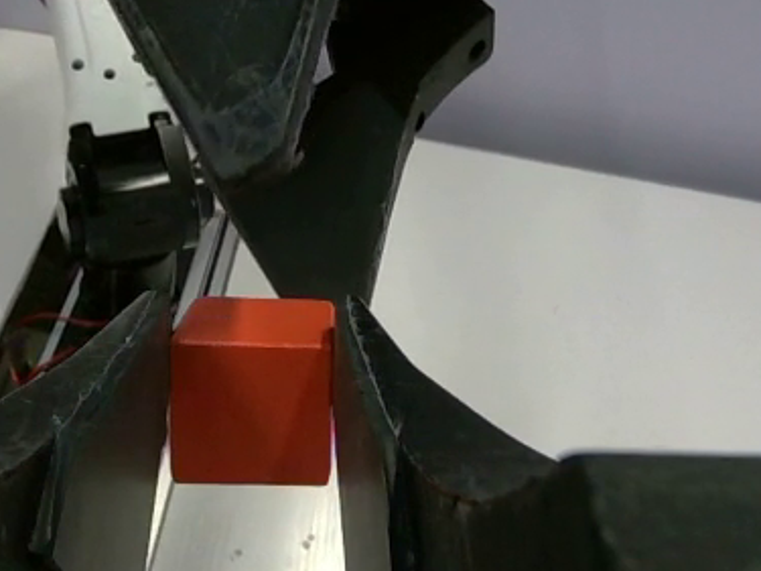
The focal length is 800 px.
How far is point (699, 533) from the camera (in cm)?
3.2
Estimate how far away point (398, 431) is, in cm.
8.3
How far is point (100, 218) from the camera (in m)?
0.444
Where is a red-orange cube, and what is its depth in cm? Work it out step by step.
Location: (252, 358)
Endpoints: (249, 482), (253, 299)
Size in the image = sqrt((253 - 249)^2 + (482 - 299)^2) = 183 px
Real size: about 3.4 cm
Depth = focal length * real size / size in the image = 800 * 3.4 / 183 = 14.9 cm
